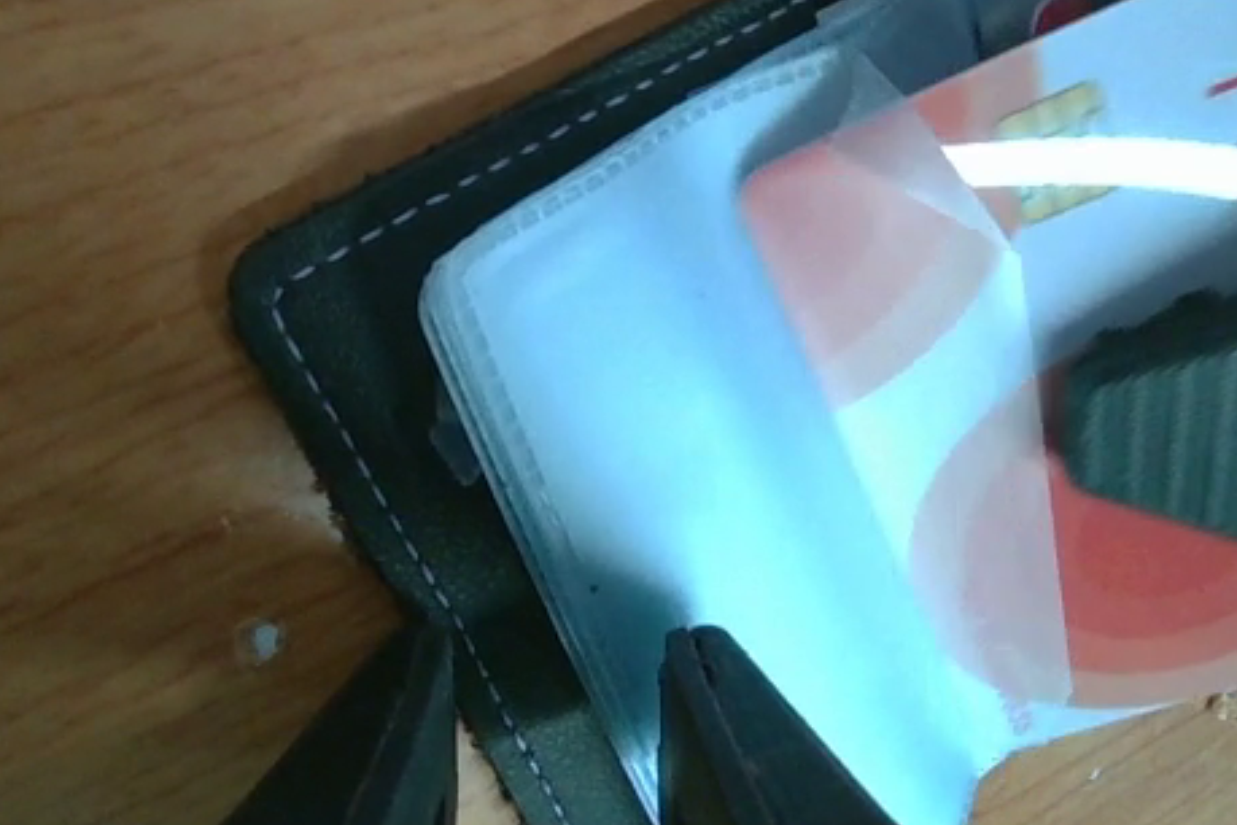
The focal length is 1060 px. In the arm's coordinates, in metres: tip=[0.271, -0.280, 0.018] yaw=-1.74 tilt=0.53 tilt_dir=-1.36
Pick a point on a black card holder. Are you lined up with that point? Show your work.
Black card holder: at (322, 292)
Going straight down, the gripper lands at: (539, 679)
Offset right in the picture ≈ -0.018 m
Offset up in the picture ≈ 0.038 m
Picture right, in the arm's axes = (cos(yaw), sin(yaw)) = (cos(-1.74), sin(-1.74)) = (-0.168, -0.986)
Picture up, in the arm's axes = (-sin(yaw), cos(yaw)) = (0.986, -0.168)
Move = offset right × picture right + offset up × picture up = -0.018 × (-0.168, -0.986) + 0.038 × (0.986, -0.168) = (0.040, 0.011) m
New position = tip + move = (0.271, -0.280) + (0.040, 0.011) = (0.311, -0.269) m
Distance to move = √(0.040² + 0.011²) = 0.041 m
Lined up (within 0.02 m)? 0.041 ≥ 0.02, so no
